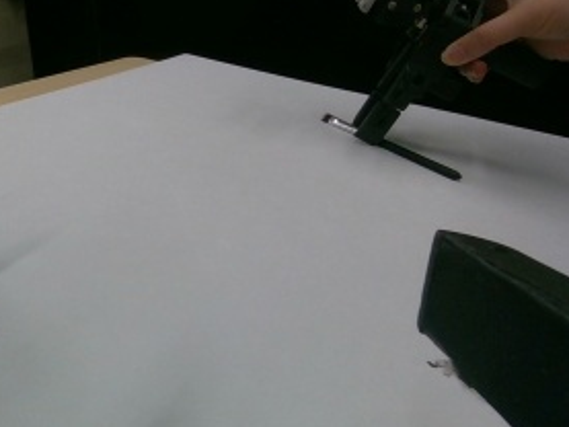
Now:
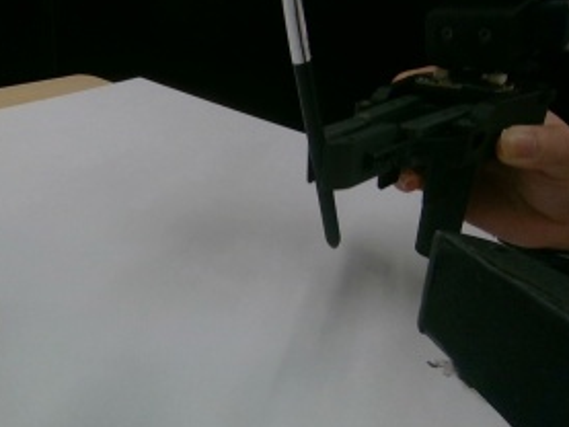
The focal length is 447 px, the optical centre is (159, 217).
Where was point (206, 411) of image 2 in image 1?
[264, 313]
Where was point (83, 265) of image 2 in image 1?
[147, 208]
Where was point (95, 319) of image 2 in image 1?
[162, 247]
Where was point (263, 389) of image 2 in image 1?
[315, 297]
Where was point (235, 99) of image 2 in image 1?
[280, 73]
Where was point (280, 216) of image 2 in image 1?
[327, 164]
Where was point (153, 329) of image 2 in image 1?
[213, 254]
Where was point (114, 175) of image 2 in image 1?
[167, 137]
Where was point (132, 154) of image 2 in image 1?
[183, 120]
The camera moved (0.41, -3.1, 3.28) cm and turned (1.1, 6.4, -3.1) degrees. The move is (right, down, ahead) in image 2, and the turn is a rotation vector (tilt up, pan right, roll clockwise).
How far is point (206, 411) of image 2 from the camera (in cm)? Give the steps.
Match in image 1: (264, 313)
Lens distortion: small
Corrected for the turn = (264, 313) rotated by (-1.1, -6.4, 3.1) degrees = (207, 324)
Shift in y = 324 - 411 = -87 px
Pixels from centre = 324 - 217 = 107 px
Depth = (focal length × move down - pixels from centre × move ahead) / shift = (447 × (-3.1) - 107 × 3.28) / (-87) = (-1385.7 - 350.96) / (-87) = -1736.66 / (-87) = 20.0 cm
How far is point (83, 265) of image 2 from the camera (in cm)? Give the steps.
Match in image 1: (147, 208)
Lens distortion: small
Corrected for the turn = (147, 208) rotated by (-1.1, -6.4, 3.1) degrees = (97, 215)
Shift in y = 215 - 265 = -50 px
Pixels from centre = 215 - 217 = -2 px
Depth = (focal length × move down - pixels from centre × move ahead) / shift = (447 × (-3.1) - (-2) × 3.28) / (-50) = (-1385.7 - (-6.56)) / (-50) = -1379.14 / (-50) = 27.6 cm
